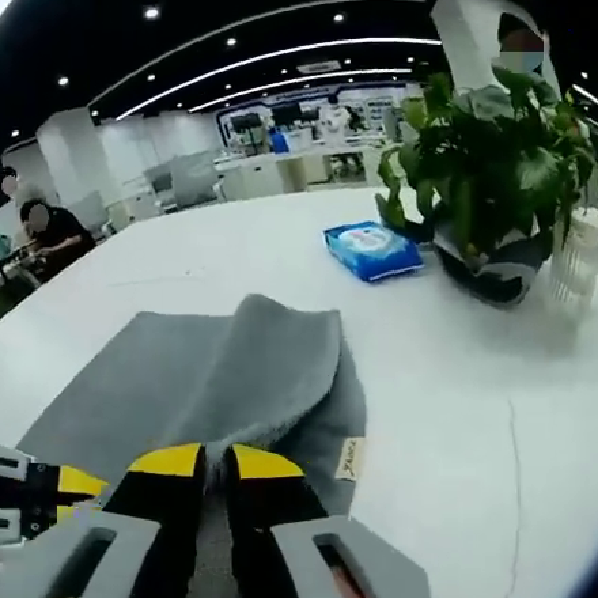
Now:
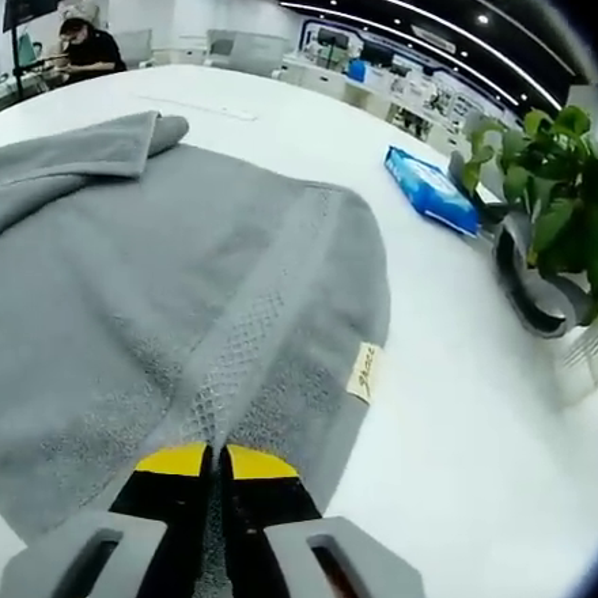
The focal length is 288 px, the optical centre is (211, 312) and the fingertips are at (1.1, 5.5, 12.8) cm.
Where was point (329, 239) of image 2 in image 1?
[293, 366]
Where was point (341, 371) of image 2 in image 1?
[327, 467]
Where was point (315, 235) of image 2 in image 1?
[281, 362]
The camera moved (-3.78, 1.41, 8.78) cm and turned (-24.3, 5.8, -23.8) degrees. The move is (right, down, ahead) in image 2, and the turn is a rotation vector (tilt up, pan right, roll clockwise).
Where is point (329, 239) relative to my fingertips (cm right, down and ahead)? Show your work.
Match in image 1: (293, 366)
Lens distortion: too large to triangulate
Depth ≈ 19.2 cm
Right of the camera ≈ 8.6 cm
Down from the camera ≈ -5.2 cm
From the fingertips = (right, down, depth) - fingertips = (8.6, -5.2, 19.2) - (1.1, 5.5, 12.8) = (7.5, -10.7, 6.4) cm
Would closing now pinch that exact spot? no
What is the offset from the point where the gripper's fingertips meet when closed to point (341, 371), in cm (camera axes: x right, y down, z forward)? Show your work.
Match in image 1: (327, 467)
Lens distortion: large, but it has little effect on this depth
Without the rotation = (327, 467) rotated by (24.3, -5.8, 23.8) degrees = (244, 355)
Disparity in x = 244 - 341 = -97 px
Pixels from centre = 244 - 211 = 33 px
Depth = (focal length × move right - pixels from centre × move ahead) / disparity = (288 × (-3.78) - 33 × 8.78) / (-97) = (-1088.64 - 289.74) / (-97) = -1378.38 / (-97) = 14.2 cm
Right of the camera ≈ 7.1 cm
Down from the camera ≈ 3.2 cm
From the fingertips = (right, down, depth) - fingertips = (7.1, 3.2, 14.2) - (1.1, 5.5, 12.8) = (6.0, -2.3, 1.4) cm
Would closing now pinch that exact spot? no
